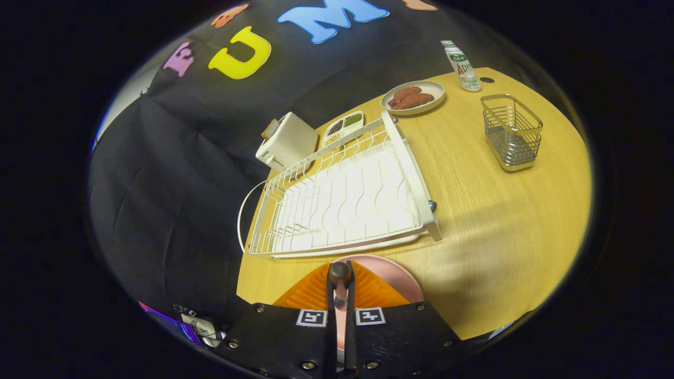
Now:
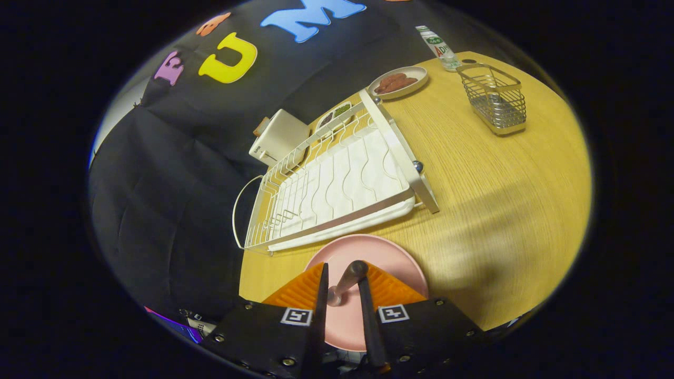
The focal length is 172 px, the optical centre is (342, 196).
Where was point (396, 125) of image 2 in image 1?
[409, 147]
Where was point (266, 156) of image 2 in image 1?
[273, 161]
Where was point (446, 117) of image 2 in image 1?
[458, 144]
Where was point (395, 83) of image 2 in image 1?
[410, 98]
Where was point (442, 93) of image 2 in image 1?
[457, 116]
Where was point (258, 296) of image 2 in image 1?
[259, 298]
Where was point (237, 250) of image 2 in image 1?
[236, 250]
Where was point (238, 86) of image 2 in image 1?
[248, 83]
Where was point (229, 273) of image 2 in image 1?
[225, 270]
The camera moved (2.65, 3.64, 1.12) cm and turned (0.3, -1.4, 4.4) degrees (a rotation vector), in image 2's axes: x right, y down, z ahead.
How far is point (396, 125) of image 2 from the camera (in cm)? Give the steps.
Same point in image 1: (409, 147)
Lens distortion: too large to triangulate
Depth by eye ~ 30.5 cm
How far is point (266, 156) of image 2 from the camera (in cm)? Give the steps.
Same point in image 1: (273, 161)
Lens distortion: too large to triangulate
Depth by eye ~ 47.1 cm
